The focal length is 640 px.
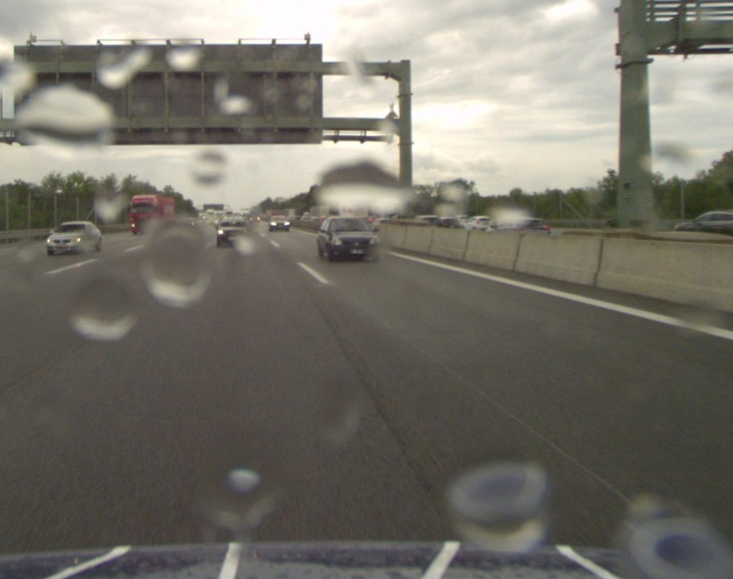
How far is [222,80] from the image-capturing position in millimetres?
33358

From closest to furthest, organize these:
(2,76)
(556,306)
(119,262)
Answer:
(556,306)
(119,262)
(2,76)

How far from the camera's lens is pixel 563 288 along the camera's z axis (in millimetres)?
13941

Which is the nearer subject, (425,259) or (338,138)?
(425,259)

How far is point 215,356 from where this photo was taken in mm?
7419

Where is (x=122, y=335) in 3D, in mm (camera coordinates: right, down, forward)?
(-3514, 660, 8634)

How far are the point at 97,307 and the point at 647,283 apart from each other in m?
9.48

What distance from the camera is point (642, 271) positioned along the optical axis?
11.8m

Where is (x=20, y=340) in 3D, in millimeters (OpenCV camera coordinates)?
(-4820, 740, 8164)

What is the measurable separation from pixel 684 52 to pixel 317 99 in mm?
20617

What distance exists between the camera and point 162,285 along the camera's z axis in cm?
1439

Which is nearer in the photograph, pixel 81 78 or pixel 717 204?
pixel 81 78

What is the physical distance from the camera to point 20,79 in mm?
31106

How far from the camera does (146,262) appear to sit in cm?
2151

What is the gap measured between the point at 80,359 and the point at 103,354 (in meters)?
0.28

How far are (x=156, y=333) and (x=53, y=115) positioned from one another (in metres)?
28.7

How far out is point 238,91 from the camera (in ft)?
110

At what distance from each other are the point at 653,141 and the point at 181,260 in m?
14.7

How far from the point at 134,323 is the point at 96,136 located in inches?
1057

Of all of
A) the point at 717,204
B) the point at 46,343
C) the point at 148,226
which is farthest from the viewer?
the point at 717,204

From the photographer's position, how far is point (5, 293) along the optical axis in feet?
43.2

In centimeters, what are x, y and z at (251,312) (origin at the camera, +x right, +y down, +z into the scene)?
(-203, 38, 1063)

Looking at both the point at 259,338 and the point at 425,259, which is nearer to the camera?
the point at 259,338
